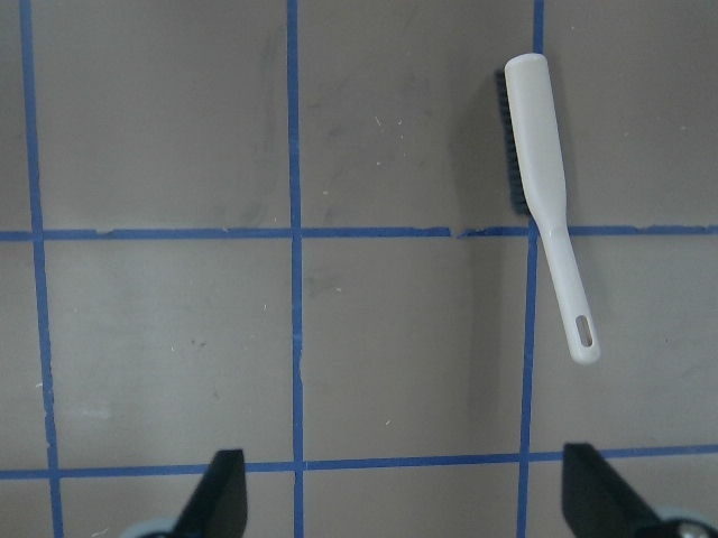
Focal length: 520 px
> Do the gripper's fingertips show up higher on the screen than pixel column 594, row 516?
yes
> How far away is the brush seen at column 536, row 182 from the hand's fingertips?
36.3 centimeters
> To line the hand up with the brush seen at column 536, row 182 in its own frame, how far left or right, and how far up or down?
14.1 centimeters to the right and 10.4 centimeters up
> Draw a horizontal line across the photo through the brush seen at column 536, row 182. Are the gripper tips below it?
yes
